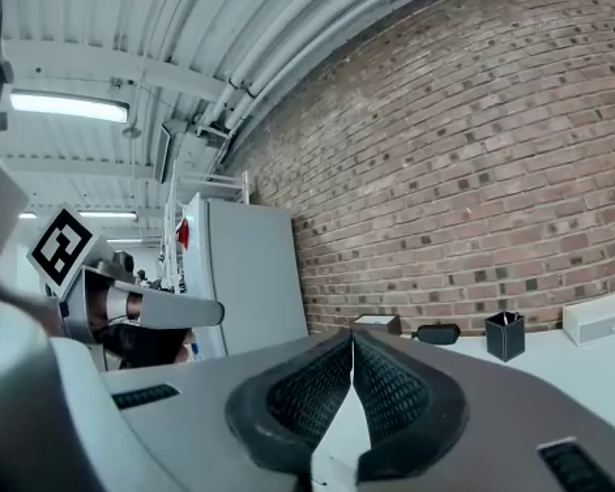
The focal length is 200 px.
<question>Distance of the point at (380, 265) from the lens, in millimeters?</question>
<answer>859</answer>
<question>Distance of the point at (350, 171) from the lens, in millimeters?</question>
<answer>958</answer>
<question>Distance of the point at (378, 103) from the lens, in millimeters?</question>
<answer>807</answer>
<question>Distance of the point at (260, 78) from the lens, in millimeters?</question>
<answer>1204</answer>
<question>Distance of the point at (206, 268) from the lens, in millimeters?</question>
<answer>877</answer>
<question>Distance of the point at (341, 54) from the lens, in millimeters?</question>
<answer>966</answer>
